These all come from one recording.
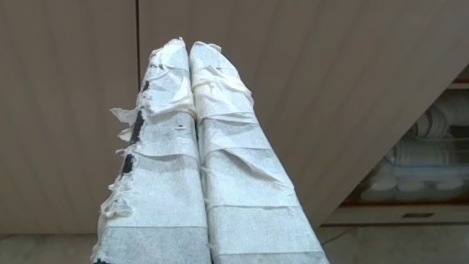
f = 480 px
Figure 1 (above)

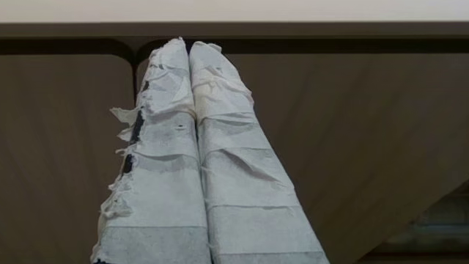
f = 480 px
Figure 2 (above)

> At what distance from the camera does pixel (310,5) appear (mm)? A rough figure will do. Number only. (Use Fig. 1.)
503
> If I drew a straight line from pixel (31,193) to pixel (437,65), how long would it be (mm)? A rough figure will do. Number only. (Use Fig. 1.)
705
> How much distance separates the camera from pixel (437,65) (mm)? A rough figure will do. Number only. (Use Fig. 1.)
626
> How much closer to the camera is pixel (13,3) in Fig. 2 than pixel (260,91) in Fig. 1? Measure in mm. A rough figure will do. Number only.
314
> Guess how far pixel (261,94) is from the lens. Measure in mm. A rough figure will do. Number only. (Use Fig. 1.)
644
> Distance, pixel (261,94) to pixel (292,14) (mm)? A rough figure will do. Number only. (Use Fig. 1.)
153
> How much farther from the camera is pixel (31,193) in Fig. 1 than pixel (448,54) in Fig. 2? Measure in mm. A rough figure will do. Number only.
467
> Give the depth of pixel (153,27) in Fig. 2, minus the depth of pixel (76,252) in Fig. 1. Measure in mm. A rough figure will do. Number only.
-799
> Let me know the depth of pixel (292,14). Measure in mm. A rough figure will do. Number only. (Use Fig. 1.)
513
